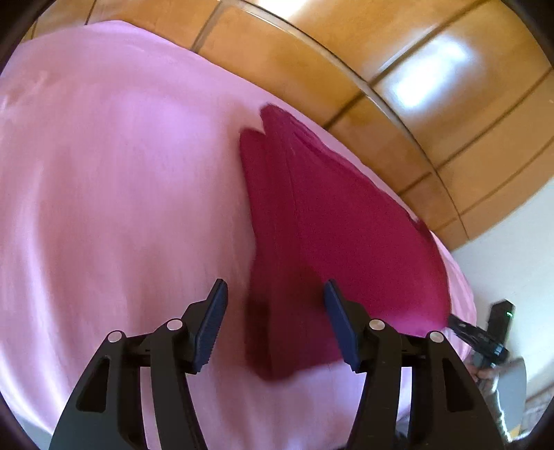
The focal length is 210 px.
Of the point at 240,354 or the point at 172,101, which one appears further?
the point at 172,101

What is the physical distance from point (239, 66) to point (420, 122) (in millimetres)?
497

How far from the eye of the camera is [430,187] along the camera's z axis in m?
0.629

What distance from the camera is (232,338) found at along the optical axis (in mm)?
116

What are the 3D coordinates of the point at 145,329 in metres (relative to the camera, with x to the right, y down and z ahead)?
(-0.070, 0.052, 0.088)

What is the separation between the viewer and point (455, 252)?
39.32 inches

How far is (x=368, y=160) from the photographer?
573 mm

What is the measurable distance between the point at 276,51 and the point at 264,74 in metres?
0.066

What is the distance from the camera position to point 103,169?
10.8 centimetres

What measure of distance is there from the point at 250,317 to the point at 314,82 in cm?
50.1

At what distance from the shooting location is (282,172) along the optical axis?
6.72 inches

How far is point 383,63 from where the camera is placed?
338 mm

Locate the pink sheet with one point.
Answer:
[115,179]

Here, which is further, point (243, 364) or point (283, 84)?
point (283, 84)

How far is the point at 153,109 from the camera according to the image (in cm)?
16.4

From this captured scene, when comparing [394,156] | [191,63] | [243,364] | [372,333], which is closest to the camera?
[372,333]

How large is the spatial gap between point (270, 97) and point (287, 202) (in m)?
0.342

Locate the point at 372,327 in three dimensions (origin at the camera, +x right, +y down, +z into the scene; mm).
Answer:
(37, 38, 70)
